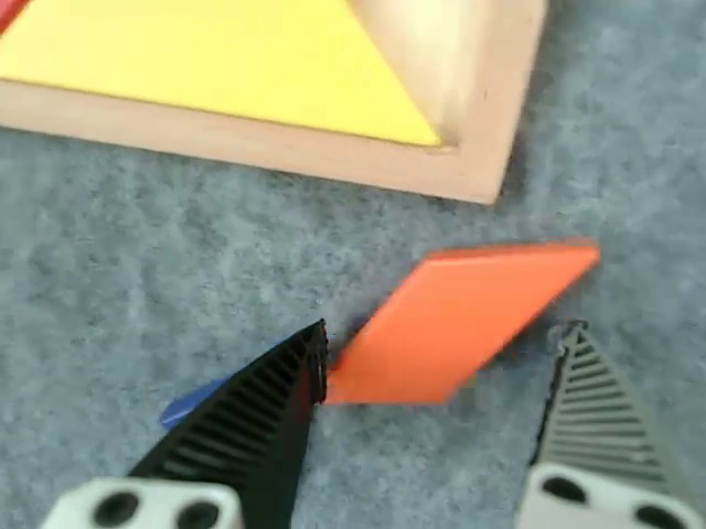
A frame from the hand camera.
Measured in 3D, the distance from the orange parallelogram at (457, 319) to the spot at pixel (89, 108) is 9.0 cm.
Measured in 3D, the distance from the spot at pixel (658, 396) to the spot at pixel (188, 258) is 11.8 cm.
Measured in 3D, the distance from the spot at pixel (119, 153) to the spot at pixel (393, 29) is 6.7 cm.
